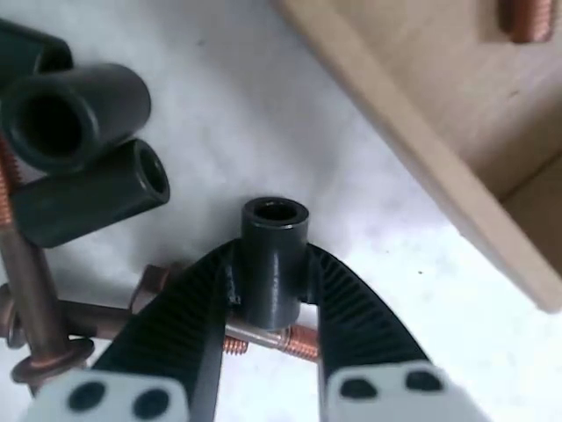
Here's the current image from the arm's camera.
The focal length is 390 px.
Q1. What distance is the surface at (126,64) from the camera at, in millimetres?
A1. 99 mm

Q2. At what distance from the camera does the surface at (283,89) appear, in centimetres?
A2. 10.3 cm

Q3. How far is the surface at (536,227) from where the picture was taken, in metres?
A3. 0.093 m

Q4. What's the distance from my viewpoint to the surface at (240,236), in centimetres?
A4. 11.7 cm

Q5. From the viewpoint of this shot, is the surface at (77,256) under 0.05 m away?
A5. no

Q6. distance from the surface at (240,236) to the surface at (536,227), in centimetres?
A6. 7.6 cm

